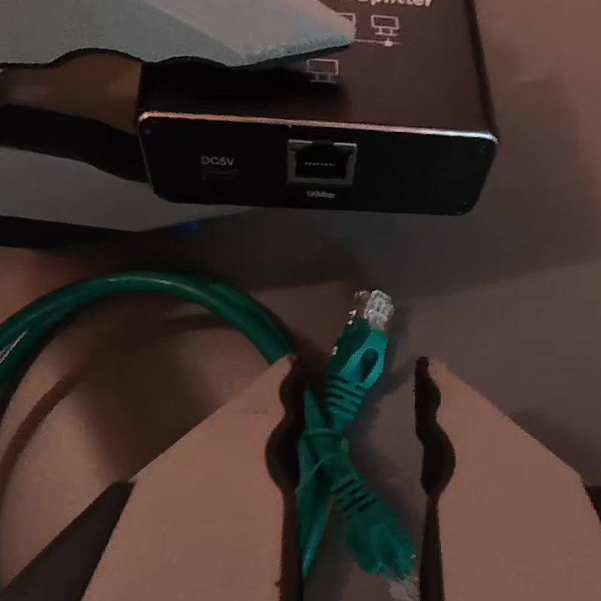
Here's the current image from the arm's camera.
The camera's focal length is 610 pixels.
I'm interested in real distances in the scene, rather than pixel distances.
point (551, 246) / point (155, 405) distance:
14 cm
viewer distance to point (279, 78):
16 cm
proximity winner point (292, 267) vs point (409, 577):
Point (409, 577)
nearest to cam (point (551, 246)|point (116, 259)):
Point (551, 246)
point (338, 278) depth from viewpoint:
21 cm
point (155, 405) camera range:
21 cm
